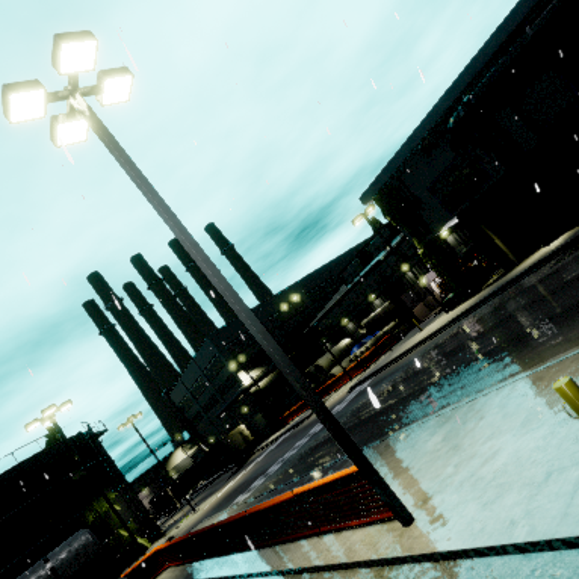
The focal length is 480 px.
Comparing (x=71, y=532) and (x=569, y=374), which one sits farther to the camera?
(x=71, y=532)

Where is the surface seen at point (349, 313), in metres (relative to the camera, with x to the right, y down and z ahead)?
(7.15, 2.98, 56.50)

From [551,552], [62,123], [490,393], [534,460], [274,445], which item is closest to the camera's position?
[551,552]

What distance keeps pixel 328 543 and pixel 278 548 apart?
9.68 ft

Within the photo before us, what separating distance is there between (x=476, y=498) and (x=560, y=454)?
1.34 metres

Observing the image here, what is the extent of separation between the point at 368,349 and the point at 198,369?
2882 centimetres

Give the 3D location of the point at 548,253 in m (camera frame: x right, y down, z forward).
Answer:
(13.62, -1.85, 25.19)

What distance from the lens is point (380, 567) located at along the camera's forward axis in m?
7.46

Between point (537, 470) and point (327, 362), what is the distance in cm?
4663

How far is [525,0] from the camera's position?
23.7 m

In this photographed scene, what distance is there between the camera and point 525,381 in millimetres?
9800

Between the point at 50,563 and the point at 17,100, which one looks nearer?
the point at 17,100

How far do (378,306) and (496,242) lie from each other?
2311cm

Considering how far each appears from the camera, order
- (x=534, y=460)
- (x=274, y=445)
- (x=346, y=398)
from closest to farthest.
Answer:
(x=534, y=460)
(x=346, y=398)
(x=274, y=445)

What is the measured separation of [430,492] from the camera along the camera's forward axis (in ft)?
27.2

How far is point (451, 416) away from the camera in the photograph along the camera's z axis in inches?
449

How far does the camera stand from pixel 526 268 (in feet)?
85.1

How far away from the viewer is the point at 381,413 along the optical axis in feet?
66.4

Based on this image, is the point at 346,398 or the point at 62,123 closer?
the point at 62,123

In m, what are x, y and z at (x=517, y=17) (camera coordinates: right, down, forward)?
(11.43, -13.53, 24.20)

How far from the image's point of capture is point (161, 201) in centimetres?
882

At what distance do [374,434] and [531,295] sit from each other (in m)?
8.69

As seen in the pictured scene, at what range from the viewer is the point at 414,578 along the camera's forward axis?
21.2ft
